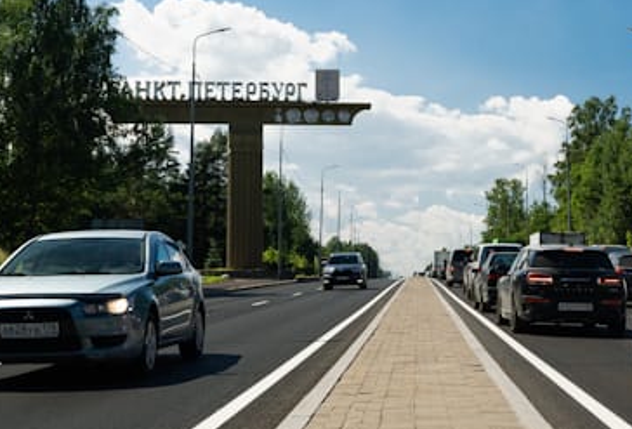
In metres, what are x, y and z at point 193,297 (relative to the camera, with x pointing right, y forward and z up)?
(-1.52, 13.85, -1.05)

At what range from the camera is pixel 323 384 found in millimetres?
10425

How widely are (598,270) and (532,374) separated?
6612 millimetres

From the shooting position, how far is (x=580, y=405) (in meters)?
8.97

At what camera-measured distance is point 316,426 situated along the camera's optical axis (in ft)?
25.5

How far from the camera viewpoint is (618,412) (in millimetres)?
8526

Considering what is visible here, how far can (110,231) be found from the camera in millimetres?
12930

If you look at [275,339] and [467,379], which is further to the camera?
[275,339]

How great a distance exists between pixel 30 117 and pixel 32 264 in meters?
34.7

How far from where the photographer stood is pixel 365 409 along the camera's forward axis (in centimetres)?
867

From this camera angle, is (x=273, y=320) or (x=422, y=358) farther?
(x=273, y=320)

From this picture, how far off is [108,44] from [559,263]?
34.7m

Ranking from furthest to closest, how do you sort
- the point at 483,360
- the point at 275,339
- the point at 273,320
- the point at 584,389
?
the point at 273,320 → the point at 275,339 → the point at 483,360 → the point at 584,389

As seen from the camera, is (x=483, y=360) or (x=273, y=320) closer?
(x=483, y=360)

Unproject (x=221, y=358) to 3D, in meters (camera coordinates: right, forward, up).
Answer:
(-1.18, 13.96, -1.84)

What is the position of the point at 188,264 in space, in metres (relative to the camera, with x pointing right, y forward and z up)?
(-1.61, 14.06, -0.64)

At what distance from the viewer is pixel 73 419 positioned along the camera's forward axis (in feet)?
28.4

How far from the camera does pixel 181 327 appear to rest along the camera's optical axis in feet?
43.0

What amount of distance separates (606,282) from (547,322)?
3.96 ft

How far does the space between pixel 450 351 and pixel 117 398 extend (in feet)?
17.6

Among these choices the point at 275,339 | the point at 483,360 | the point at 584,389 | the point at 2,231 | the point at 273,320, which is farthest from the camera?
the point at 2,231

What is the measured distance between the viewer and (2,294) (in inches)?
430

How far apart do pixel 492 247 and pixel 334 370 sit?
16278 mm
